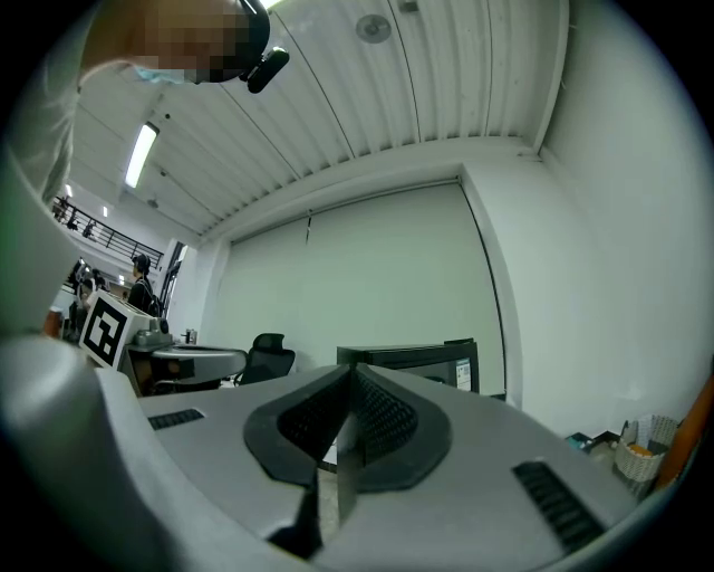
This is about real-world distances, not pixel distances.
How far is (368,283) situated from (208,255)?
9.939ft

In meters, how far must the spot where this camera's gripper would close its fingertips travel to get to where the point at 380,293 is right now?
1.326

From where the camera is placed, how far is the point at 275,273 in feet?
6.297

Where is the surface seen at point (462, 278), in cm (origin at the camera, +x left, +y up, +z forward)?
(-84.4, 2.7, 122.7)

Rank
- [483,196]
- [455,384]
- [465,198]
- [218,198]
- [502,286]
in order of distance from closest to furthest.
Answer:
[455,384]
[502,286]
[483,196]
[465,198]
[218,198]

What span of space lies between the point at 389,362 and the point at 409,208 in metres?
1.602

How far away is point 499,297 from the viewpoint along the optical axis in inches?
41.64

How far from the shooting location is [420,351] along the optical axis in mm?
398

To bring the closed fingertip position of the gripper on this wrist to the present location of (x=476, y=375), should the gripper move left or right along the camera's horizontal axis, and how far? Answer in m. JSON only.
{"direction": "right", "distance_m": 0.391}

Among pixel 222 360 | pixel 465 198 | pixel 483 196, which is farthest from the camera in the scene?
pixel 465 198

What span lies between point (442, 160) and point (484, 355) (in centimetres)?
178.2

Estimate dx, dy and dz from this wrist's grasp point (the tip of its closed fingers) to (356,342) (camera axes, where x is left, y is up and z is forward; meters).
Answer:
(0.001, -0.448, 1.246)

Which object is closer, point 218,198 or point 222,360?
point 222,360

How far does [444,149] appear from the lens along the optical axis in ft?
4.407

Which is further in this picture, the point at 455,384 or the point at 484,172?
the point at 484,172

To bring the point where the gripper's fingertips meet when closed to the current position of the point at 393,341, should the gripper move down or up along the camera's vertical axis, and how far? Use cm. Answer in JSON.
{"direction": "down", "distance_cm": 41.0}

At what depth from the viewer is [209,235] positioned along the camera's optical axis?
2.583 metres

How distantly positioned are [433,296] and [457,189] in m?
1.186

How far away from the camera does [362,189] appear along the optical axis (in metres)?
1.741

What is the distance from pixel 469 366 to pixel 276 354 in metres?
1.368

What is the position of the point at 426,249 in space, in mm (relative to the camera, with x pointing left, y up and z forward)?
(-607, 284, 1400)

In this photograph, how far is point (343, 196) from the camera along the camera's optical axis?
6.001ft

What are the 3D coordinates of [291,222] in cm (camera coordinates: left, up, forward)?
(88.4, 79.8, 211.8)

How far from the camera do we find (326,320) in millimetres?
1501

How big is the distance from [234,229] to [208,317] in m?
1.444

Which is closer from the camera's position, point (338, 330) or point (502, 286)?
point (502, 286)

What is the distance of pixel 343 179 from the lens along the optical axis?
171.3 cm
